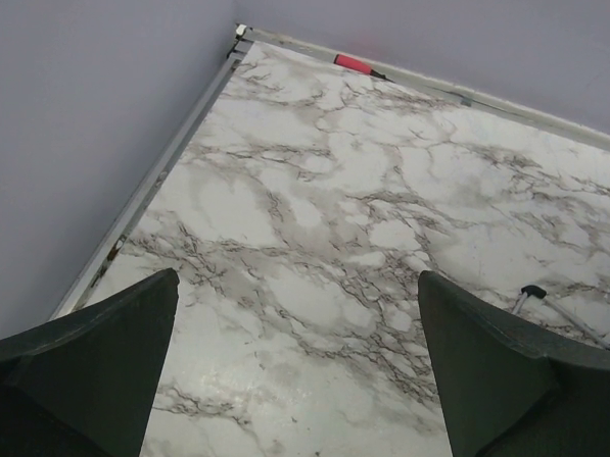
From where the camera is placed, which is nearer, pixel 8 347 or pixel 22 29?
pixel 8 347

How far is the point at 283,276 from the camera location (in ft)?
1.35

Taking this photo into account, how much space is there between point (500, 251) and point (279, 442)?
12.33 inches

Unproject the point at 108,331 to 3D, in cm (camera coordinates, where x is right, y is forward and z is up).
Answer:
(-4.9, 10.0, -2.5)

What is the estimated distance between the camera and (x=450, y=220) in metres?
0.47

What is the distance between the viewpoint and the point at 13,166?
0.30 meters

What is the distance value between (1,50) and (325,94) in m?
0.37

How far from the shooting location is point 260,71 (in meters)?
0.56

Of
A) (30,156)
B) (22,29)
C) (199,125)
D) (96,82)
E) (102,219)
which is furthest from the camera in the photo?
(199,125)

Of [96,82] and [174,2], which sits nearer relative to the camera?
[96,82]

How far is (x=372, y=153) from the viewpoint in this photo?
0.51 meters

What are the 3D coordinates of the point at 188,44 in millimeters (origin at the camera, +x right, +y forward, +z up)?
(-143, 494, 227)

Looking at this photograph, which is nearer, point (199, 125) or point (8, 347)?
point (8, 347)

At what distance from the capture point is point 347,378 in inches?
14.53

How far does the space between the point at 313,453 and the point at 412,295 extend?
17.9 centimetres

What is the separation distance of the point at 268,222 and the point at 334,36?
1.080ft

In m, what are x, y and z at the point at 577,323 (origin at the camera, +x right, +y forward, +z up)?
(0.292, 0.416, -0.102)

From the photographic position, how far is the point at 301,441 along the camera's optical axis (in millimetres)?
340

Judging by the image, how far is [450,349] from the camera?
116 mm

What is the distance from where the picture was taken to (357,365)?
1.232ft

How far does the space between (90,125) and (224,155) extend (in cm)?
14.9

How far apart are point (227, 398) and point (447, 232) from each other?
29.4cm

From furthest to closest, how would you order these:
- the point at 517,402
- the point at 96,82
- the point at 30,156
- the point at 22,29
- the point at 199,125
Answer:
the point at 199,125
the point at 96,82
the point at 30,156
the point at 22,29
the point at 517,402
